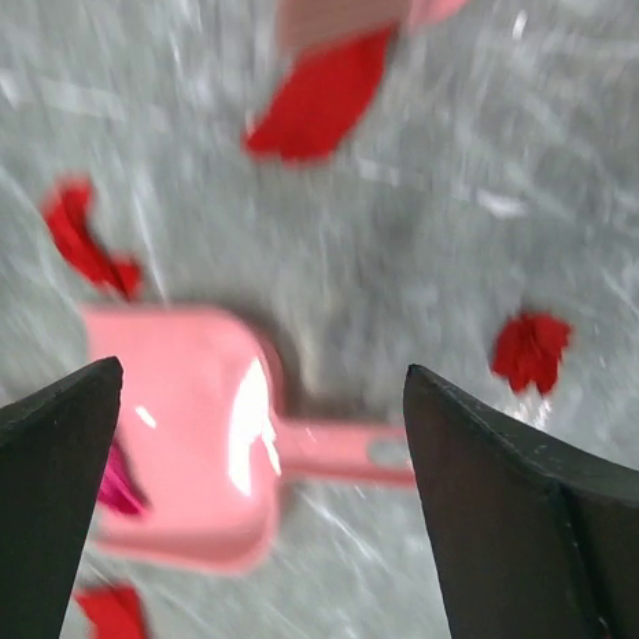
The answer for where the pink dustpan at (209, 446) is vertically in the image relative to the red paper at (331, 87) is down.
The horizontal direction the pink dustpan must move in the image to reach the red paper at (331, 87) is right.
